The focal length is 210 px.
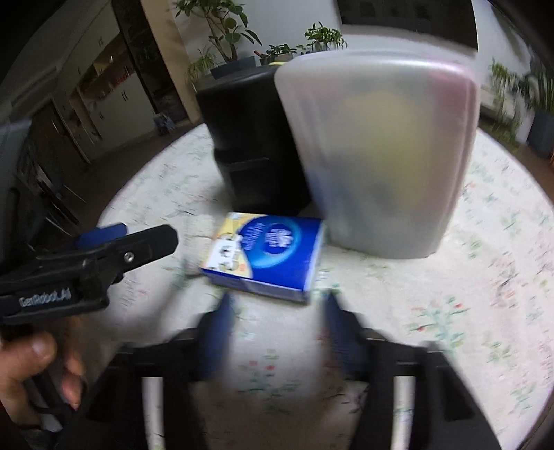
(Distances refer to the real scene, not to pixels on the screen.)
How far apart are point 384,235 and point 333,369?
3.41 inches

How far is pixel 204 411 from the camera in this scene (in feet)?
0.32

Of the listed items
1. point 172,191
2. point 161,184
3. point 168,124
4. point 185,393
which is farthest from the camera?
point 168,124

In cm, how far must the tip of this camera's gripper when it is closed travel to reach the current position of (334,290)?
3.7

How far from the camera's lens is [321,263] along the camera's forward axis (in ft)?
0.48

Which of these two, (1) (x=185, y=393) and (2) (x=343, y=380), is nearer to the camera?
(1) (x=185, y=393)

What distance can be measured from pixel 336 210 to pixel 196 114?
8.404ft

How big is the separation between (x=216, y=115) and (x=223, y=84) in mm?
22

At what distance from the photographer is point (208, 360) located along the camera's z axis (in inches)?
2.91

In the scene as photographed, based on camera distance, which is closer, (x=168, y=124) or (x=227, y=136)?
(x=227, y=136)

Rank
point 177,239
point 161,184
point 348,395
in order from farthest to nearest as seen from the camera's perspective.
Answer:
point 161,184 → point 177,239 → point 348,395

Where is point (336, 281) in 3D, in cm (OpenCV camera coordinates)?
(3.9, 2.7, 13.6)

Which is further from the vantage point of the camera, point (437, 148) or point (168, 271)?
point (168, 271)

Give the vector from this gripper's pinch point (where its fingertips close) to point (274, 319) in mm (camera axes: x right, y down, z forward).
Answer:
(-3, 14, 1)

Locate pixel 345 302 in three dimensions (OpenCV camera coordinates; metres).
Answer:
(0.043, 0.039, 0.126)

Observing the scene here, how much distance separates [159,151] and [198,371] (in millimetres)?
2275

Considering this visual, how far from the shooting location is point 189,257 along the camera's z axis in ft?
0.50

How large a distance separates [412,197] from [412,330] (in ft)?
0.26

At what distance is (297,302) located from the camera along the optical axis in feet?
0.44

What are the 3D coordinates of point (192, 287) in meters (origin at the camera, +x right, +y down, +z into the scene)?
(-0.068, 0.038, 0.158)

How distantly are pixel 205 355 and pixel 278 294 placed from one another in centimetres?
6.3

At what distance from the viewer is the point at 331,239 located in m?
0.15

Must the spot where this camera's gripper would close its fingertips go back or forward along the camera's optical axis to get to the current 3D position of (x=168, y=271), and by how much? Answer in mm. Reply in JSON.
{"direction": "forward", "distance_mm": 45}

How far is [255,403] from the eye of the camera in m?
0.10

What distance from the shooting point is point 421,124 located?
6.4 cm

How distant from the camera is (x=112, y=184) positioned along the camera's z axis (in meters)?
1.70

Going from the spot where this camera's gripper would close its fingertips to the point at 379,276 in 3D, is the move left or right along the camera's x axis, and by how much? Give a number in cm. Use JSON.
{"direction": "right", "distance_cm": 6.7}
